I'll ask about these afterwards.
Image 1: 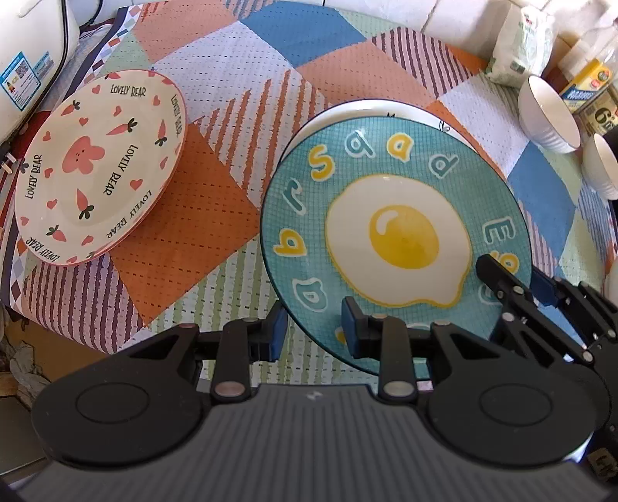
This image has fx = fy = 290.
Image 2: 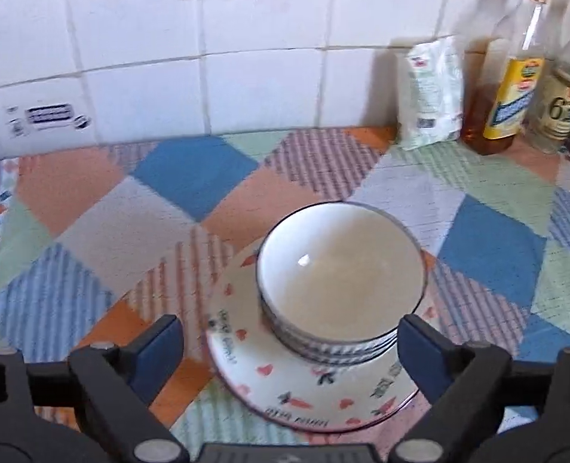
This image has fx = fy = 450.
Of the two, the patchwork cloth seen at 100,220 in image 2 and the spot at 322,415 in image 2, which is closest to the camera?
The spot at 322,415 in image 2.
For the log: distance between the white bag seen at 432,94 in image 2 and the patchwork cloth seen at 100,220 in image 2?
44.2 cm.
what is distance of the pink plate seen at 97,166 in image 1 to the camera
21.0 cm.
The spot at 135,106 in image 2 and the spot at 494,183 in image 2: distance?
49.3 cm.
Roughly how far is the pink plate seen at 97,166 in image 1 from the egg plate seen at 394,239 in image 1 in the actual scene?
27.0 cm.
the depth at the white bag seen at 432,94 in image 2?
53.8 cm.
